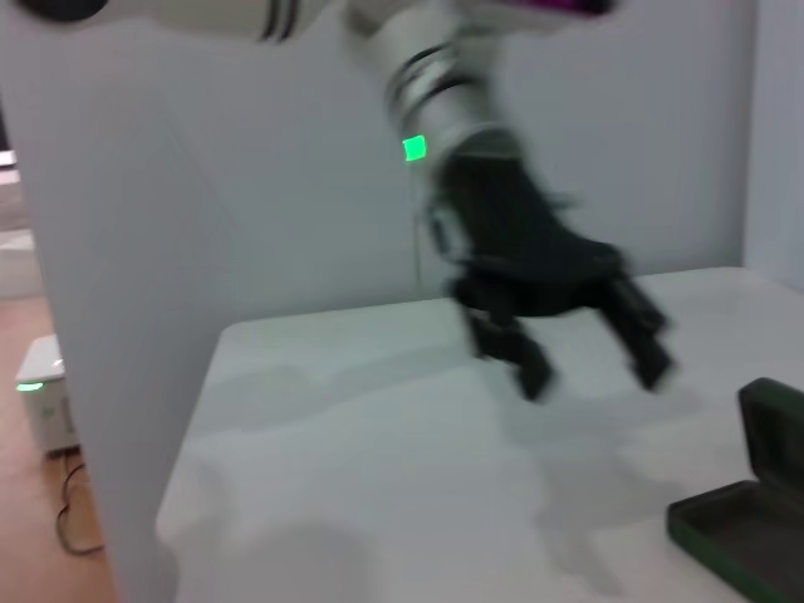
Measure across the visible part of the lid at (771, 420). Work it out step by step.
True span: about 6.1 cm
Edges: (771, 380), (771, 486)
Span in the image = 486 - 380 = 106 px
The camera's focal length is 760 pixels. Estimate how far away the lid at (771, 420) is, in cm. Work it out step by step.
Distance = focal length * true span / span in the image = 760 * 6.1 / 106 = 43.7 cm
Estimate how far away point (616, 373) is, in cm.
63.9
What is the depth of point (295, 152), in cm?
79.0
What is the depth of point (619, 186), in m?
0.877
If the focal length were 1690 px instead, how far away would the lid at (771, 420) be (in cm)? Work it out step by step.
Distance = focal length * true span / span in the image = 1690 * 6.1 / 106 = 97.3 cm
